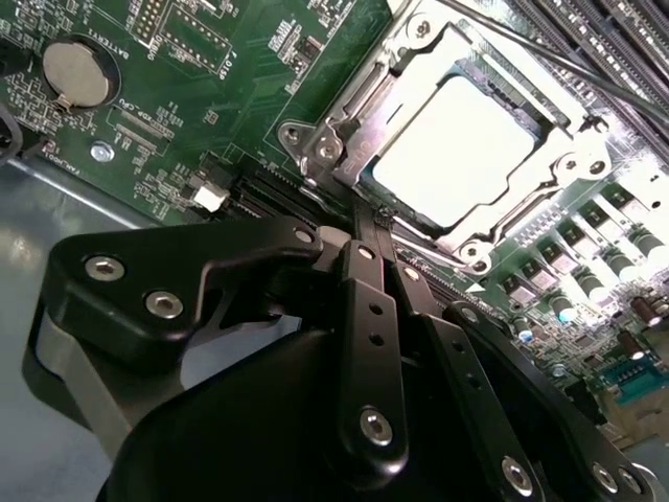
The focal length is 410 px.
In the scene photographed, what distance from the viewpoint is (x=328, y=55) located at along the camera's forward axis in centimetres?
12.9

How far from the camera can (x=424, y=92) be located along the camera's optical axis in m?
0.128

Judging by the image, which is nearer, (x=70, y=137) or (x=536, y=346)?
(x=70, y=137)

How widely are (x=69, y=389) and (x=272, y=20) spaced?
0.111 meters

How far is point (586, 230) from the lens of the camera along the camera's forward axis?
6.35 inches

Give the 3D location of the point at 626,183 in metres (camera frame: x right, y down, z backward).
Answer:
(0.108, -0.024, -0.151)

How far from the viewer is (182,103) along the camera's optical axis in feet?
0.456

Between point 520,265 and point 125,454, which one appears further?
point 520,265

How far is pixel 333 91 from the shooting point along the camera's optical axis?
135mm

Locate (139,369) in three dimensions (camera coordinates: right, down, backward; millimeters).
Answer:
(-32, 20, -69)

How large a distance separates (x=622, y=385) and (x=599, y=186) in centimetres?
11.3

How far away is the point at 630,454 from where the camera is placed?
0.638 feet

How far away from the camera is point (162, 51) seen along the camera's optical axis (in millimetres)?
130

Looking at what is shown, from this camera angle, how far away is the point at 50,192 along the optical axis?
14.7 centimetres

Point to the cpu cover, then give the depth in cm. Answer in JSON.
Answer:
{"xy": [351, 157], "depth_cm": 14.0}

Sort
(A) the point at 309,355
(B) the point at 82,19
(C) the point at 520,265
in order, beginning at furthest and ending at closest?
(C) the point at 520,265 → (B) the point at 82,19 → (A) the point at 309,355

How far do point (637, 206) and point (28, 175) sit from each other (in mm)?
219
